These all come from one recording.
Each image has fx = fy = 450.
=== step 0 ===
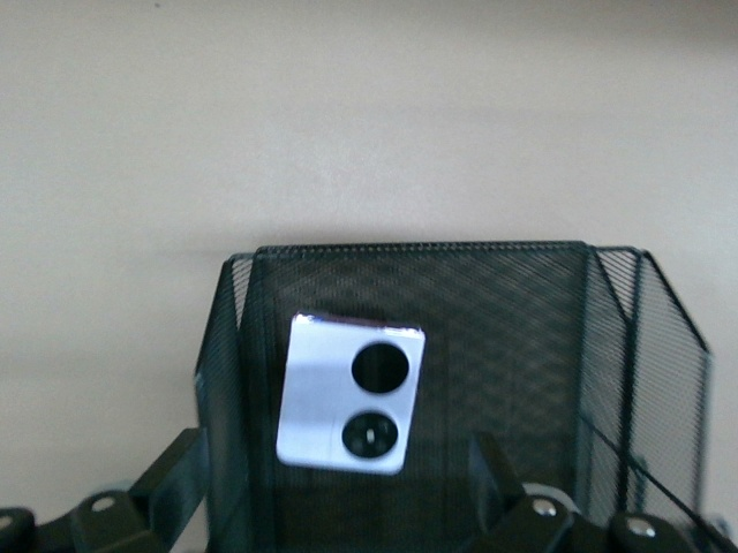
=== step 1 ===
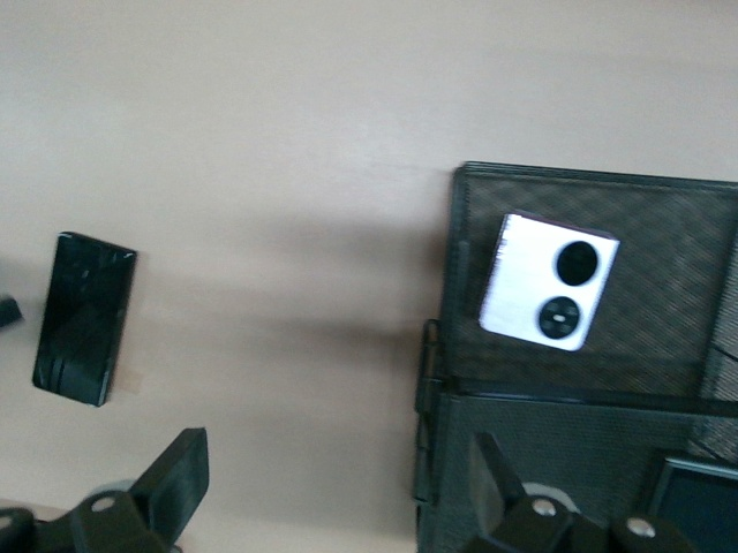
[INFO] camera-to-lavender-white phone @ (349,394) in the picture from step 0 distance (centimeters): 24.6
